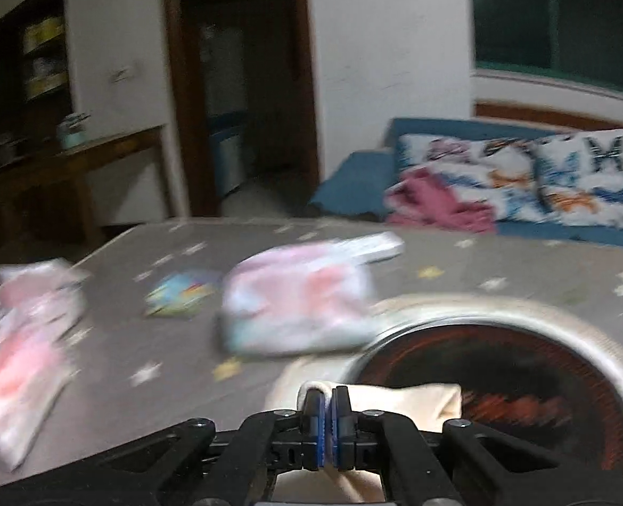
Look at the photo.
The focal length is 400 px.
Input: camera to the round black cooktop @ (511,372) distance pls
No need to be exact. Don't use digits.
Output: two hundred seventy-seven millimetres
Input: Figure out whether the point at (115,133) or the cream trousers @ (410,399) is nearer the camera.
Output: the cream trousers @ (410,399)
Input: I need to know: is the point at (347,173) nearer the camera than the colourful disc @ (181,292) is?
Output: no
